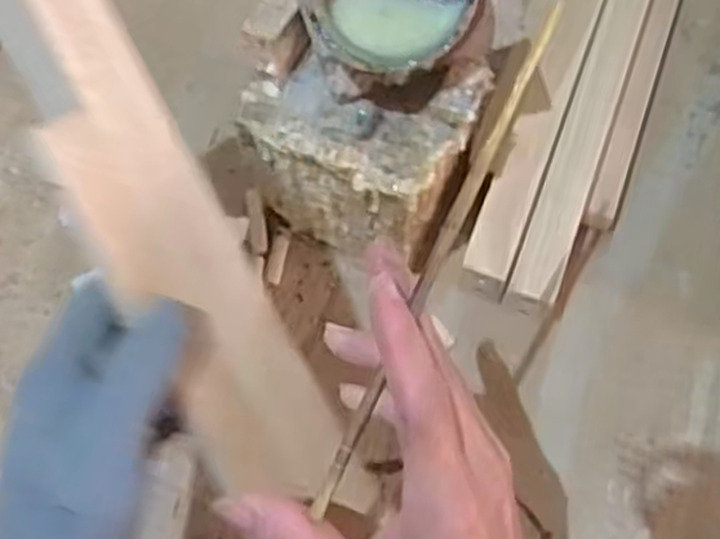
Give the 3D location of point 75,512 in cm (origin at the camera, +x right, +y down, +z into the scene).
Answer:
(-9.7, 8.3, 32.2)

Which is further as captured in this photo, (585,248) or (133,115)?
(585,248)

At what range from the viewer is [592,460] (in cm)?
52.5

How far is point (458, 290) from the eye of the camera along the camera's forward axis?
55.8 centimetres

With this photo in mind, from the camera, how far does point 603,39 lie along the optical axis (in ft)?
1.882

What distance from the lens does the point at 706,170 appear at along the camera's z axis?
589 millimetres

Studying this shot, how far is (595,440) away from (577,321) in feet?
0.242

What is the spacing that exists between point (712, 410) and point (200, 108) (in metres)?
0.389

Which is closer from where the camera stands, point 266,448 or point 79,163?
point 79,163

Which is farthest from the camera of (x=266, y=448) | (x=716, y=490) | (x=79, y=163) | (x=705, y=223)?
(x=705, y=223)

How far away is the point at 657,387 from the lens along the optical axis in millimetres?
540

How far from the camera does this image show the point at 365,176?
1.486ft

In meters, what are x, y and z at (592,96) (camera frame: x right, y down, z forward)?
(0.151, -0.112, 0.555)

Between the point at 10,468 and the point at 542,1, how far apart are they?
0.454 metres

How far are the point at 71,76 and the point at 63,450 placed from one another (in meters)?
0.135

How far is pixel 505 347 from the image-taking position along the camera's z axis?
55.0 centimetres

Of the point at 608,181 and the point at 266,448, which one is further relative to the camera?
the point at 608,181

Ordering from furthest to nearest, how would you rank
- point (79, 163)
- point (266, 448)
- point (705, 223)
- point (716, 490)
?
point (705, 223), point (716, 490), point (266, 448), point (79, 163)

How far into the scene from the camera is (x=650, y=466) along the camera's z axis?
0.525 metres

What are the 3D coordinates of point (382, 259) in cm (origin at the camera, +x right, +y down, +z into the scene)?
(0.8, -0.4, 30.9)

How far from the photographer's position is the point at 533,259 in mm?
523

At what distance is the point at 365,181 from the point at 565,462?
0.211 m

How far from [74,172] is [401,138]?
188 millimetres
